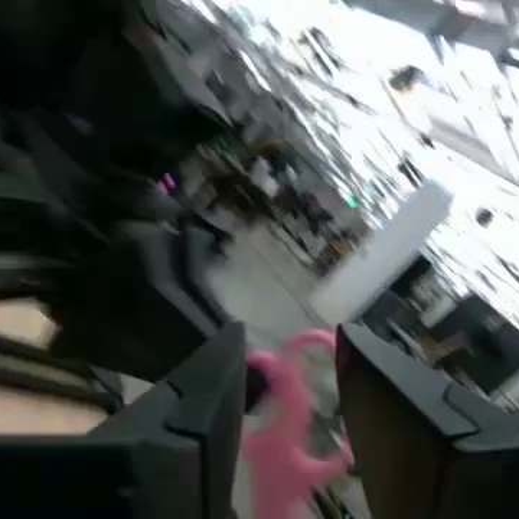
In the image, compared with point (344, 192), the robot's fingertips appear lower.
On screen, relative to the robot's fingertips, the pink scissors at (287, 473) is lower.
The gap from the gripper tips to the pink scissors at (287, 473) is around 88 mm.
